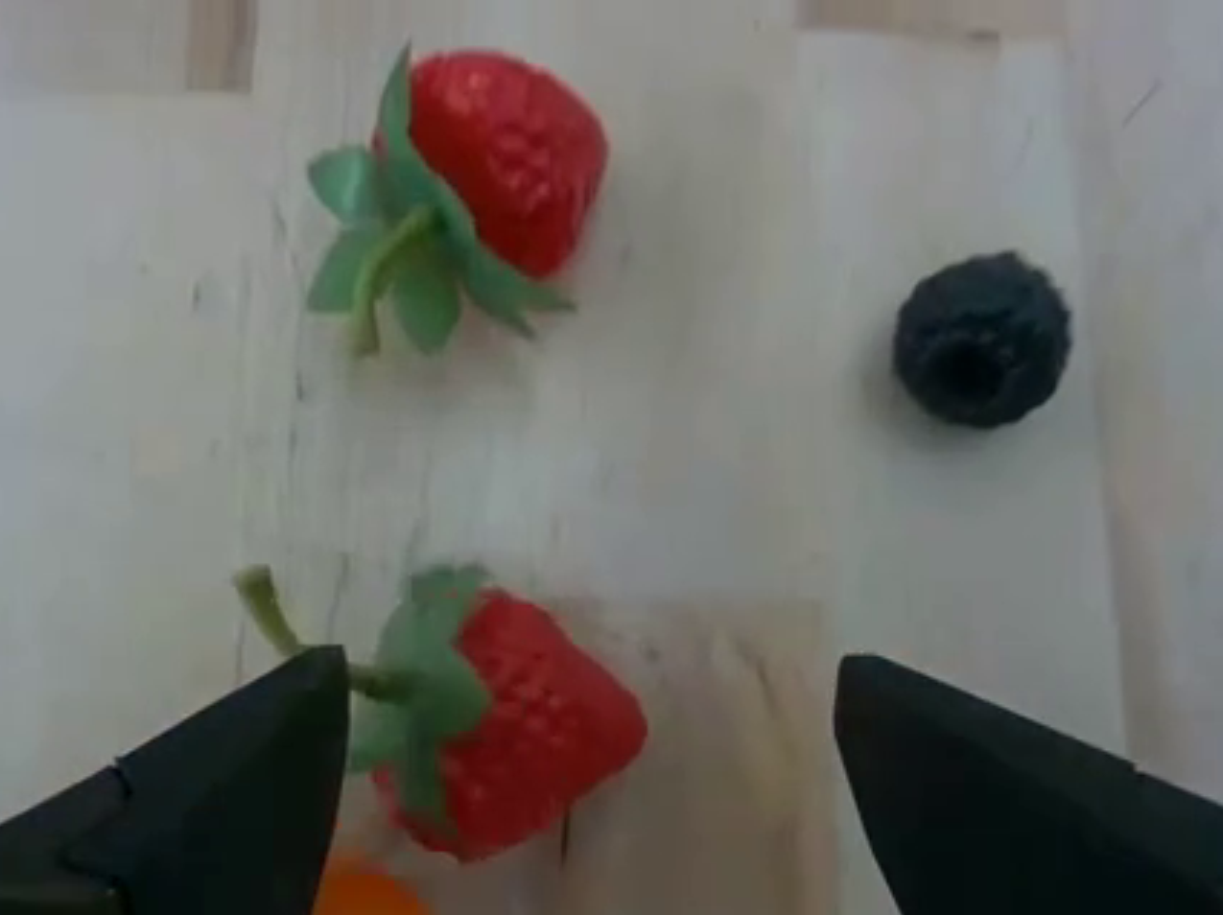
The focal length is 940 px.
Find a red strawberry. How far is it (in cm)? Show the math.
Position in the image: (499, 732)
Edge pixels: (383, 631), (566, 807)
Span in pixels = sqrt((566 - 383)^2 + (807 - 631)^2) = 254 px
Physical span ≈ 3.0 cm
Depth = focal length * physical span / span in pixels = 940 * 3.0 / 254 = 11.1 cm
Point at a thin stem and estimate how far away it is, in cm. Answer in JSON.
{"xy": [418, 225], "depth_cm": 11.6}
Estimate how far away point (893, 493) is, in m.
0.138
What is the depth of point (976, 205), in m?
0.145
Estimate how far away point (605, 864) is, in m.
0.128
